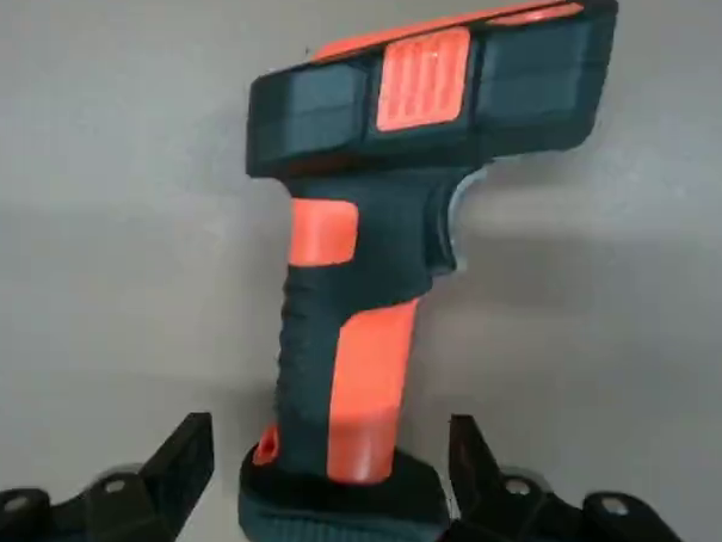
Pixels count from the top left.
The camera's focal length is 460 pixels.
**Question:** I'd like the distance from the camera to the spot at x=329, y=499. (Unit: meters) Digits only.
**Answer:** 0.147

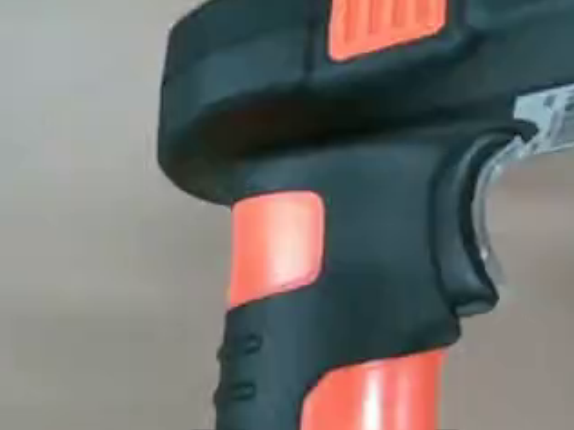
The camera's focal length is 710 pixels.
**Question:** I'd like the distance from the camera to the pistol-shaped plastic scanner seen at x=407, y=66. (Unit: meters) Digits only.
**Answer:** 0.106

